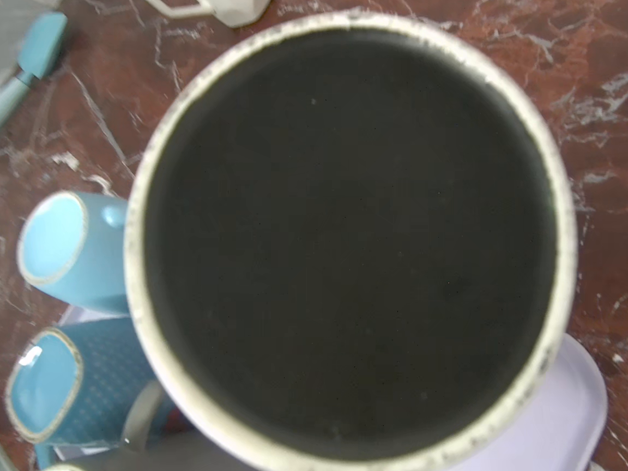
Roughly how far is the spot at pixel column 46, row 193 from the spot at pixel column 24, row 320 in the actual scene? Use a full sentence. The actual distance between the spot at pixel column 46, row 193 and the spot at pixel column 24, row 320 is close to 134 millimetres.
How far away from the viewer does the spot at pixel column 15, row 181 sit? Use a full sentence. The spot at pixel column 15, row 181 appears at a camera distance of 474 millimetres.
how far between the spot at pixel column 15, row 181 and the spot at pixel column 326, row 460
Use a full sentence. Between the spot at pixel column 15, row 181 and the spot at pixel column 326, row 460, the distance is 555 millimetres.
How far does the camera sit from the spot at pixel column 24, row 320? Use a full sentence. The depth of the spot at pixel column 24, row 320 is 398 millimetres.
